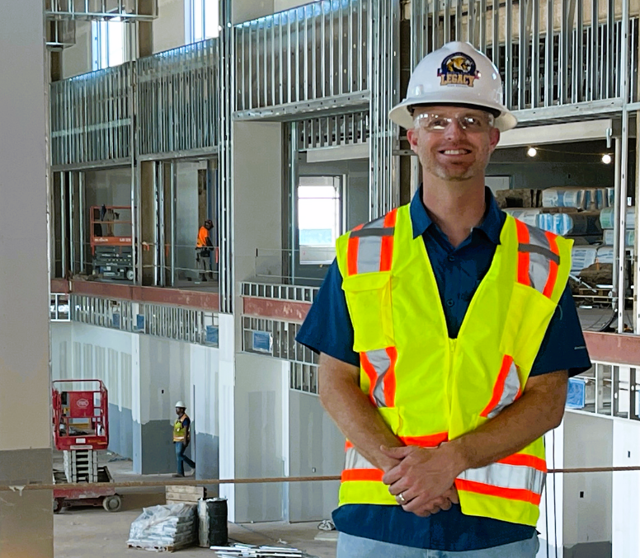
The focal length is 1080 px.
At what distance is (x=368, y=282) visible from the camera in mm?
2799

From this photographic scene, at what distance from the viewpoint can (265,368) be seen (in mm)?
23422

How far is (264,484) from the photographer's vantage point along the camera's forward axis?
21891mm

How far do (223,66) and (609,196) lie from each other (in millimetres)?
9354

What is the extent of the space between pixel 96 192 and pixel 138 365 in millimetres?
9229

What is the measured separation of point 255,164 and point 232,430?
576cm

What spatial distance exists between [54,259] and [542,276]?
33.0 m

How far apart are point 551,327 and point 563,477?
1319 cm

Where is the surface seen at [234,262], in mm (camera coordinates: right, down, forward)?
(-1804, -349, 22781)

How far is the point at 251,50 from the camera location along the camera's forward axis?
72.3 ft

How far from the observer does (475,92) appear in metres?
2.88

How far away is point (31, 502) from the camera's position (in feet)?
22.8

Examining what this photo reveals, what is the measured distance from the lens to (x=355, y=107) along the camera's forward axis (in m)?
19.6

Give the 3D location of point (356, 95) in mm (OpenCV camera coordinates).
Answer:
(645, -3230, 18938)

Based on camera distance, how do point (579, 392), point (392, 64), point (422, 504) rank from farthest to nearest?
point (392, 64) > point (579, 392) > point (422, 504)

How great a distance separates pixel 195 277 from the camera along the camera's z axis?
29.1 meters

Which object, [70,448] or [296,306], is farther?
[70,448]

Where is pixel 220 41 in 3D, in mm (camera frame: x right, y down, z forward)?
(-2100, -5019, 22781)

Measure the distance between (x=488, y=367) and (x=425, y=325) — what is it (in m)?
0.19

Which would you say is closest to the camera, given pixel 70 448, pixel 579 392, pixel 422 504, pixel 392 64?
pixel 422 504

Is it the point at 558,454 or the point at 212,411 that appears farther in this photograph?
the point at 212,411

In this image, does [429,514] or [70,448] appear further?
[70,448]

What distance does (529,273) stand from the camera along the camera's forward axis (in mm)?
2869
